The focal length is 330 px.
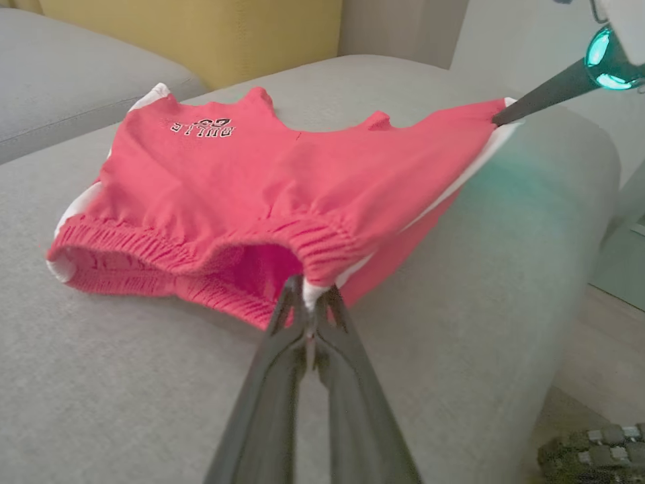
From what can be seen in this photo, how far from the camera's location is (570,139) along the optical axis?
42.4 centimetres

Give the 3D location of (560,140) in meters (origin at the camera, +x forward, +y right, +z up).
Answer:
(0.417, 0.297, 0.126)

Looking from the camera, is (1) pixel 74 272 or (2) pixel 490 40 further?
(2) pixel 490 40

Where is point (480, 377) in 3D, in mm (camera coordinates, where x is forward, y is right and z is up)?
(197, 96, -82)

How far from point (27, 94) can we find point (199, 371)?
1.865ft

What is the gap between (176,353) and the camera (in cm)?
17.1

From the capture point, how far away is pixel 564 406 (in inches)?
21.64

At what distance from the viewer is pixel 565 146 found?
0.406 m

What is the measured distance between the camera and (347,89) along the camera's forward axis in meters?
0.458

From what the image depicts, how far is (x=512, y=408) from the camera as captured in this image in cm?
19.2

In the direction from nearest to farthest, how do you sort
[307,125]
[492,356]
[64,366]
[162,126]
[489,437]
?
[64,366] → [489,437] → [492,356] → [162,126] → [307,125]

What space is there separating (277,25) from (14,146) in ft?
1.550

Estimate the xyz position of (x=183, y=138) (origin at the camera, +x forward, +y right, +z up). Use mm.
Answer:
(294, -126, 94)

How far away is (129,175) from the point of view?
0.747 feet

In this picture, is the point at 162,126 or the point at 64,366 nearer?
the point at 64,366

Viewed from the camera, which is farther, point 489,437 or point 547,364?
point 547,364

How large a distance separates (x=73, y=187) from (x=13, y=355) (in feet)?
0.513

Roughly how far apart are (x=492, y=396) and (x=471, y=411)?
0.018 m

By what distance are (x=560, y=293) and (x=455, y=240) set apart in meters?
0.092

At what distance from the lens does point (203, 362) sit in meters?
0.170

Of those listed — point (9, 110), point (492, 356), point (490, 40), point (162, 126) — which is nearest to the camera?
point (492, 356)

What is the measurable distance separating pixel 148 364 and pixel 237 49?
0.616 m

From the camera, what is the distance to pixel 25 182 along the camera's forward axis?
0.894ft
